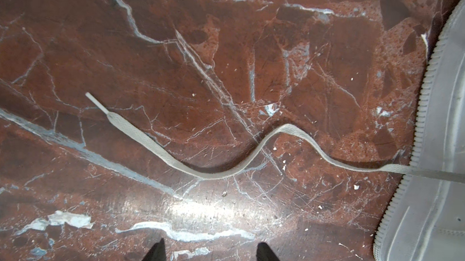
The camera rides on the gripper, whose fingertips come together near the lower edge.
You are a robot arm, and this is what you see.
Measured only along the gripper's pointing direction, how far away from the fingertips is the shoe at (x=427, y=246)? [millimetres] -> 50 millimetres
Does the shoe at (x=427, y=246) appear on the right-hand side relative to the gripper? (yes/no) -> yes
